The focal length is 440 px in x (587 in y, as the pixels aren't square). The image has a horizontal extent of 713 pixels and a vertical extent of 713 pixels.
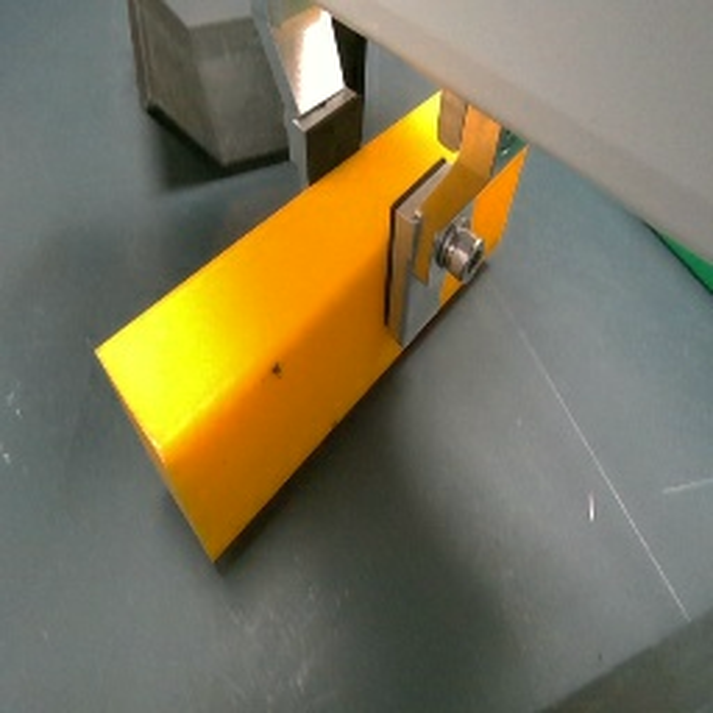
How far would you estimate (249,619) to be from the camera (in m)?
0.128

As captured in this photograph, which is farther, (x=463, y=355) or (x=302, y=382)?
(x=463, y=355)

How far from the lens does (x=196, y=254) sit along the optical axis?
7.79 inches

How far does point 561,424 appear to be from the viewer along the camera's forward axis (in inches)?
6.35

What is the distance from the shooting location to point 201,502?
121 millimetres

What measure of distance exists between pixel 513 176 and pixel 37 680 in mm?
212

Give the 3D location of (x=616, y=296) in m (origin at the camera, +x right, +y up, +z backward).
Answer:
(0.120, 0.020, -0.192)

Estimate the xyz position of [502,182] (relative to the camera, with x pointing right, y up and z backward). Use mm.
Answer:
(64, 54, -179)

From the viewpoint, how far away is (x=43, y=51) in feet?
0.920

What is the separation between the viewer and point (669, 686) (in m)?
0.122

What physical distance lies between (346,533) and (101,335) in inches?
4.61

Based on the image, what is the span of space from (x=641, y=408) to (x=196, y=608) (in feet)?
0.551

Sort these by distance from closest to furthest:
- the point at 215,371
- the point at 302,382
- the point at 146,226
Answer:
the point at 215,371 → the point at 302,382 → the point at 146,226

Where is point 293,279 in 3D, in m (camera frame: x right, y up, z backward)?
(-0.016, 0.017, -0.127)

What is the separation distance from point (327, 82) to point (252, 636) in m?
0.134

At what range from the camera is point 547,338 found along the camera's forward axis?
18.0cm

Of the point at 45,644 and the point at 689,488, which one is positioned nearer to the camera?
the point at 45,644

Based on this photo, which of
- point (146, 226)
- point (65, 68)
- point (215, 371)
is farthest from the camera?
point (65, 68)

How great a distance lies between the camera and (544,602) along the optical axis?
132 mm

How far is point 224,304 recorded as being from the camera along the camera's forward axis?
122 millimetres

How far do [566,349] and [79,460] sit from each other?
18.8cm

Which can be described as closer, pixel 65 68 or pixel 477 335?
pixel 477 335
